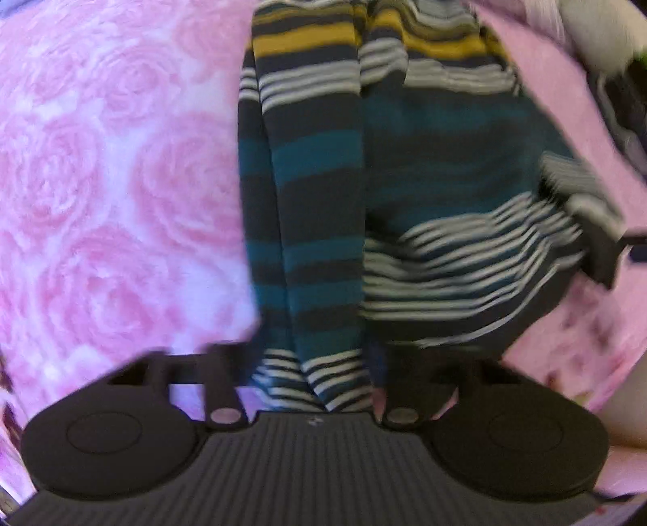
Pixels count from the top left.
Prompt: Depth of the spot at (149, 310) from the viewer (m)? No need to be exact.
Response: 0.16 m.

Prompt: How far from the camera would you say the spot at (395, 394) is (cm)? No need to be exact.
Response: 7 cm.

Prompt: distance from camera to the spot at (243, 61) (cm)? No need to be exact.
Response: 20 cm.

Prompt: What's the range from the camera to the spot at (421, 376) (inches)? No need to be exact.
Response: 3 in.

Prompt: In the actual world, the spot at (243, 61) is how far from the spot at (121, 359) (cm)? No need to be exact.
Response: 24 cm.

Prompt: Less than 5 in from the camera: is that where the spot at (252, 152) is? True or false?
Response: False.

